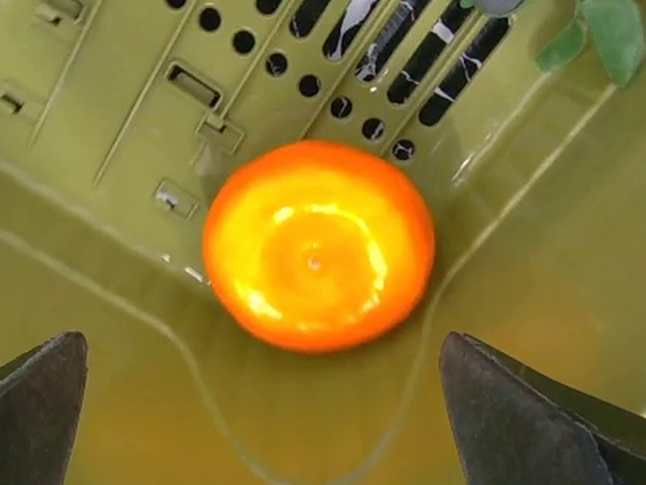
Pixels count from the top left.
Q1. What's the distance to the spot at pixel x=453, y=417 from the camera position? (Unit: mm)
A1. 144 millimetres

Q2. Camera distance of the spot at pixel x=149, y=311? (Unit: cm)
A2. 25.5 centimetres

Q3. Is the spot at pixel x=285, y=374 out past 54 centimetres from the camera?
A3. no

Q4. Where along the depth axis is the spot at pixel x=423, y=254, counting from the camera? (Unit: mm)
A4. 222 millimetres

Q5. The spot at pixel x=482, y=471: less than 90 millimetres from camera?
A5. no

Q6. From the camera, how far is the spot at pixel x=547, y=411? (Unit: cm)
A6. 9.8 centimetres

